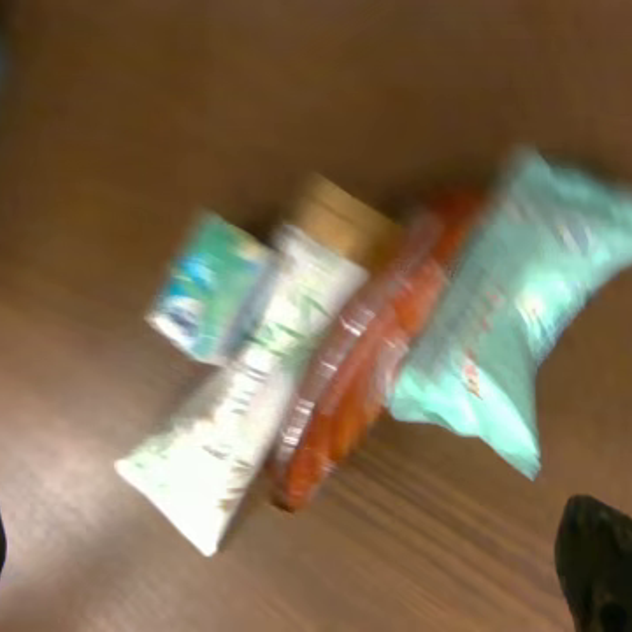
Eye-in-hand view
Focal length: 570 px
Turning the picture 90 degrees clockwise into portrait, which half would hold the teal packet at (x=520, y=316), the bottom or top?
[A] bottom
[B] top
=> A
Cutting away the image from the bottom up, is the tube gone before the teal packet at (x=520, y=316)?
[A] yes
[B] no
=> A
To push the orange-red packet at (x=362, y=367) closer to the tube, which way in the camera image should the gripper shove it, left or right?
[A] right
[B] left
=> B
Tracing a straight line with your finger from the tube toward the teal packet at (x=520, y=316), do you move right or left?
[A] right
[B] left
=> A
